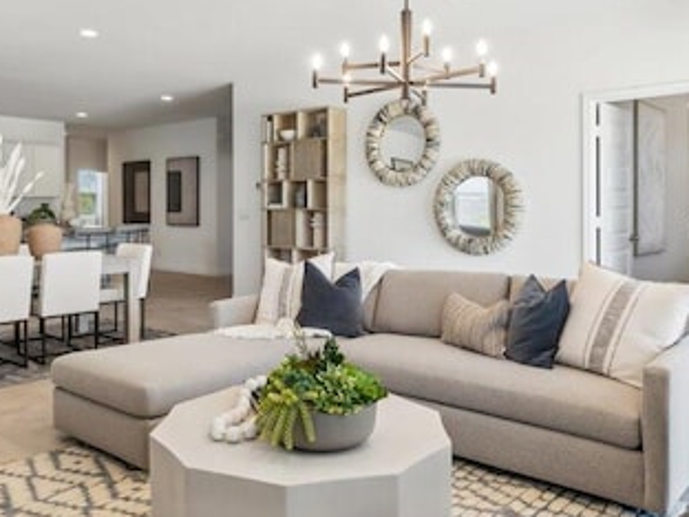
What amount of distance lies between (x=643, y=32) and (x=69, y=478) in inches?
185

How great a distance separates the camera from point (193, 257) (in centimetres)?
1122

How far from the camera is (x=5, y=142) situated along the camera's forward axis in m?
9.87

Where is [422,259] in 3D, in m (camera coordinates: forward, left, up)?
(6.23, -0.71, 0.00)

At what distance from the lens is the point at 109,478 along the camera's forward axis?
2.97m

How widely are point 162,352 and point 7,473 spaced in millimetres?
871

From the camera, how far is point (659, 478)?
103 inches

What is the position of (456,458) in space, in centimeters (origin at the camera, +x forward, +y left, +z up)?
(325, -52, -93)

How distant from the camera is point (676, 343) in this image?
3003 mm

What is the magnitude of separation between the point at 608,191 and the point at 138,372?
398 cm

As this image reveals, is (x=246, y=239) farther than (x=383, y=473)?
Yes

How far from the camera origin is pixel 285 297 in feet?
13.9

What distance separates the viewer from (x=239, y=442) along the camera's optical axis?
7.10 feet

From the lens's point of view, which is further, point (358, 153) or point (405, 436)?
point (358, 153)

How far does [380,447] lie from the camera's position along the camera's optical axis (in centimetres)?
215

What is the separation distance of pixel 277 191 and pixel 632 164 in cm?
350

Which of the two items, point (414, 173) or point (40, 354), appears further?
point (414, 173)

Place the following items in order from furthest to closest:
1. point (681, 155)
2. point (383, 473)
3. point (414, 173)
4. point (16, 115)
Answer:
1. point (16, 115)
2. point (681, 155)
3. point (414, 173)
4. point (383, 473)

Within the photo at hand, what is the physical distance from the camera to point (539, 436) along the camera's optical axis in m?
2.92

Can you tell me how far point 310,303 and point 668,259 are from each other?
4.94m

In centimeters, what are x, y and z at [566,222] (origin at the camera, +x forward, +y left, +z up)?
(535, -173, 30)

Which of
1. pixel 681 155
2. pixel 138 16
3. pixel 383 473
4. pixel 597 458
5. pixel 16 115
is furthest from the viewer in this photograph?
pixel 16 115

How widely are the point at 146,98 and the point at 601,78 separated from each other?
5.82 metres
